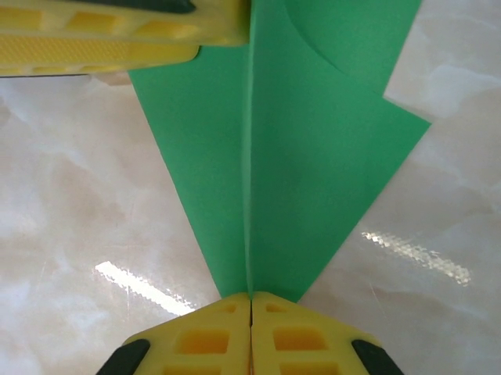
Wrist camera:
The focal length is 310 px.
gripper line to the green paper plane near 297,156, vertical (wrist cam) (m; count up as positive)	0.042
forward gripper travel left to the green paper plane near 297,156 (m)	0.016
the green paper plane near 297,156 lateral offset from the jaws (m; count right as positive)	0.013
